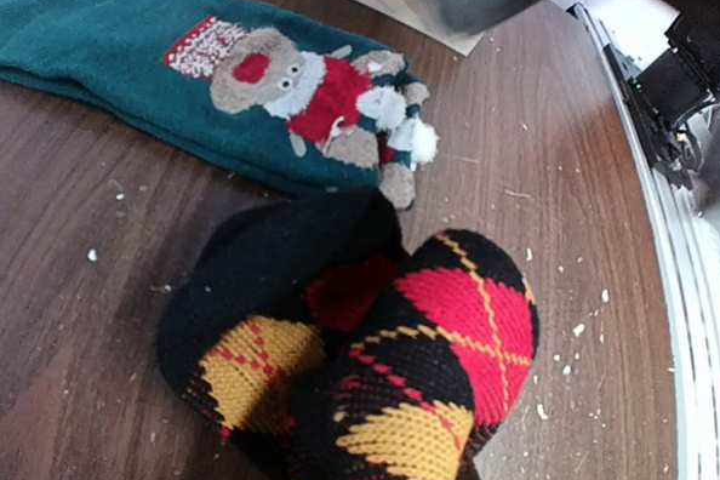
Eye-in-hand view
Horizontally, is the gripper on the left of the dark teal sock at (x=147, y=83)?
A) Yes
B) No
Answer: B) No
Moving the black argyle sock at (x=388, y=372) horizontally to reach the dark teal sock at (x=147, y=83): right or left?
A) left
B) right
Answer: A) left
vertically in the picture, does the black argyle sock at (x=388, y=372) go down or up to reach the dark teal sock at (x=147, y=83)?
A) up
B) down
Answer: A) up
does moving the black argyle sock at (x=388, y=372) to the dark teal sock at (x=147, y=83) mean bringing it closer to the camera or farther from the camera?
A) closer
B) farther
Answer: B) farther
